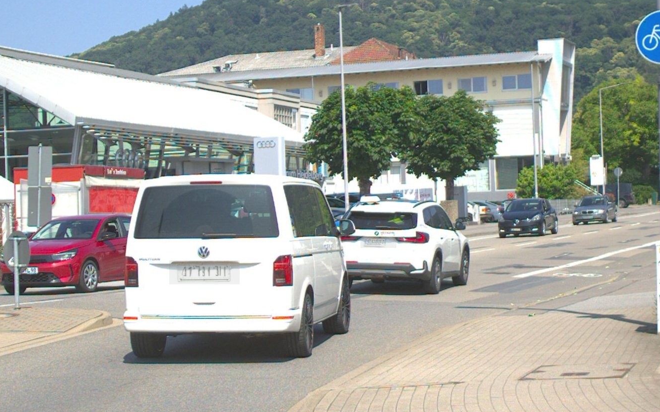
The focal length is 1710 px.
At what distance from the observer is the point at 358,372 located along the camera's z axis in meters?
16.8

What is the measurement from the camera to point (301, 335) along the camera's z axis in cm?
1716

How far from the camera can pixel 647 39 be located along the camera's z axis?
62.5 feet

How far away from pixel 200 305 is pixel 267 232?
100 cm

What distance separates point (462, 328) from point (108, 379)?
258 inches

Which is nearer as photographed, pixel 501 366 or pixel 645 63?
pixel 501 366

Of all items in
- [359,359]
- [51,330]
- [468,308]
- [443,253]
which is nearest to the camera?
[359,359]

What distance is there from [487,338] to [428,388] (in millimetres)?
5242

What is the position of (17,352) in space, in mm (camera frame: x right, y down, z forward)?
(-3530, 1653, 19258)

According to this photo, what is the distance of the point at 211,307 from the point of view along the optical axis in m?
17.2

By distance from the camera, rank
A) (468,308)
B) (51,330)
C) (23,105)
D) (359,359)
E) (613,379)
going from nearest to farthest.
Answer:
(613,379) < (359,359) < (51,330) < (468,308) < (23,105)

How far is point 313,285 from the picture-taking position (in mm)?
17593

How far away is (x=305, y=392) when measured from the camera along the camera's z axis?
15478 millimetres

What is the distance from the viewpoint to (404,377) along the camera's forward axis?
52.5ft

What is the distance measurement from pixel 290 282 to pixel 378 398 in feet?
12.2

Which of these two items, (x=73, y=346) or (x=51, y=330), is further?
(x=51, y=330)

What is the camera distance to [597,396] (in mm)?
13199

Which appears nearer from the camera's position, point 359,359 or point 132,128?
point 359,359

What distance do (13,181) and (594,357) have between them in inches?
1645

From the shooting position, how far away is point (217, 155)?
72.6m

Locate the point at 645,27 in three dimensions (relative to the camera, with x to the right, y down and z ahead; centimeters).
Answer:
(354, -199, 1929)

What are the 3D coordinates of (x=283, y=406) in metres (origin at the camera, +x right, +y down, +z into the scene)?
(-0.39, 1.67, 14.30)

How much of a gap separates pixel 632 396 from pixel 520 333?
7.27 metres
